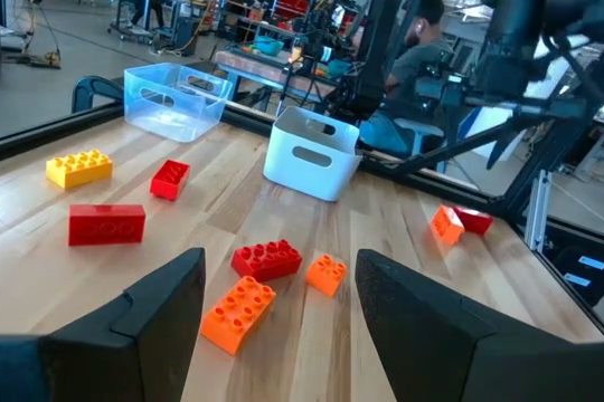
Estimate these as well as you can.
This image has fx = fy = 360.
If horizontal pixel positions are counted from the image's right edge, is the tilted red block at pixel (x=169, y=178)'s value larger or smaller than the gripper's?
larger
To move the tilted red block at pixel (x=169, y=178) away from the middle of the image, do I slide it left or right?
left
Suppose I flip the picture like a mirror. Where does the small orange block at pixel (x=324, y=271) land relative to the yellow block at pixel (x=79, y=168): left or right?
left
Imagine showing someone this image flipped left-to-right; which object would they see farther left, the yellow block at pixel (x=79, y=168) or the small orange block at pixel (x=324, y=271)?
the small orange block
